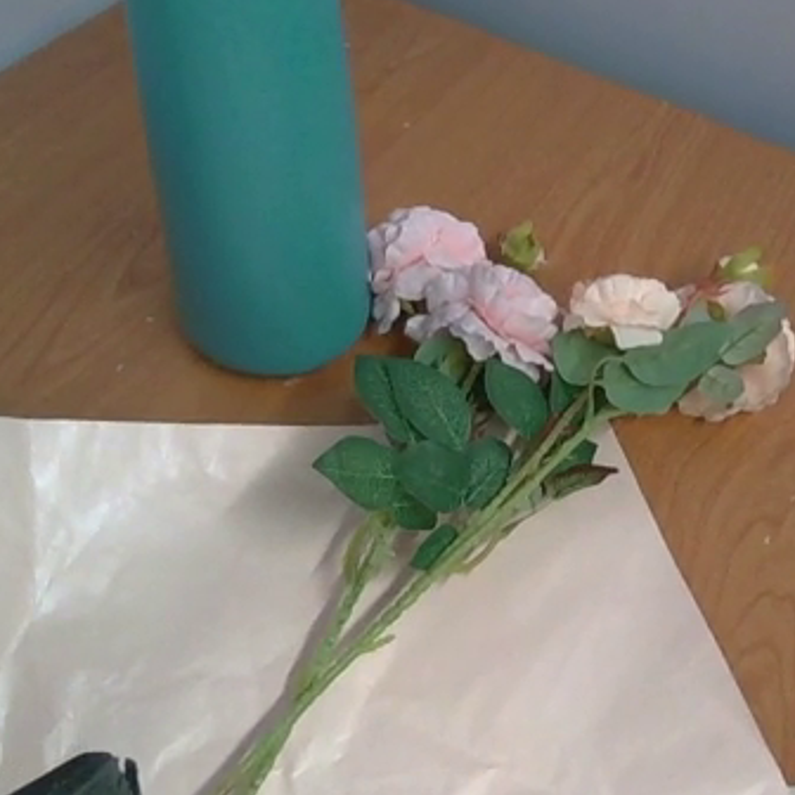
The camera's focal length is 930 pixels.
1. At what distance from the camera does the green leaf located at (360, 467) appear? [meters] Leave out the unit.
0.369
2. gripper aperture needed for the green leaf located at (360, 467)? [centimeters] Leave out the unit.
3.3
